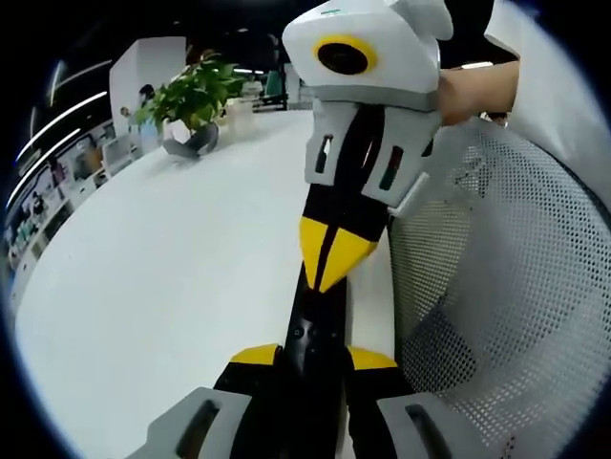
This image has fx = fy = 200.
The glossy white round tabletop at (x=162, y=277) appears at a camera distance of 6.6 inches.
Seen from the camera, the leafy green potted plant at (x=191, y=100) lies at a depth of 14.8 inches.
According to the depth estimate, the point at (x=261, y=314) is 5.8 inches from the camera.
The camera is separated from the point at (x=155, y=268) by 6.9 inches.
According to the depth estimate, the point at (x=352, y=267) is 4.6 inches from the camera.
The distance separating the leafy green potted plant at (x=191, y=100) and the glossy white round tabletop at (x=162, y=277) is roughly 20.9 inches.
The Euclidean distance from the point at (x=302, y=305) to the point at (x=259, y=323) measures 1.5 inches.
